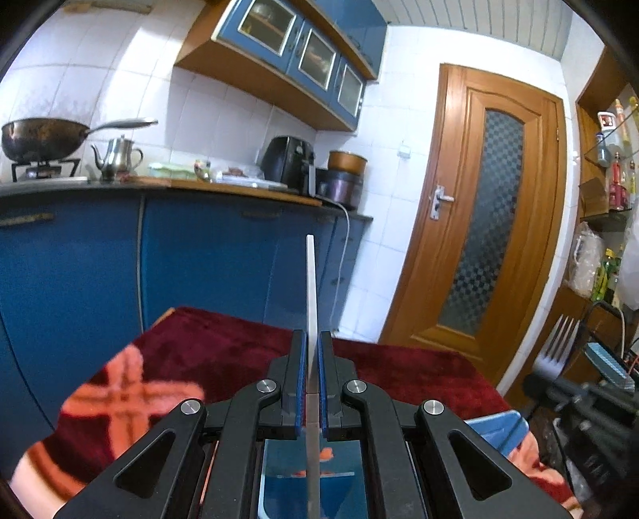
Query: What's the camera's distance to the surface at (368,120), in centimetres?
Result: 133.4 centimetres
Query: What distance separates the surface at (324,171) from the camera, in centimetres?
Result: 126.8 centimetres
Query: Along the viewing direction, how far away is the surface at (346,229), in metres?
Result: 1.227 metres
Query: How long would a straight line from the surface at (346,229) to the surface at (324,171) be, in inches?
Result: 13.8 inches
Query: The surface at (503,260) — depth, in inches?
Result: 40.4 inches
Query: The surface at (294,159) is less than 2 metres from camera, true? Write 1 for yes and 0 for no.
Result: 1
